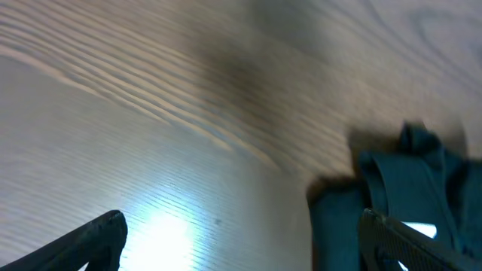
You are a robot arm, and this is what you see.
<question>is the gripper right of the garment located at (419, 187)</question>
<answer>Nope.</answer>
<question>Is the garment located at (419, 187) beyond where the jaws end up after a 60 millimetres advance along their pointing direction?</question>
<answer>Yep.</answer>
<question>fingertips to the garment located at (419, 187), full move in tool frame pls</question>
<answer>173 millimetres right, 78 millimetres down, 121 millimetres forward.</answer>
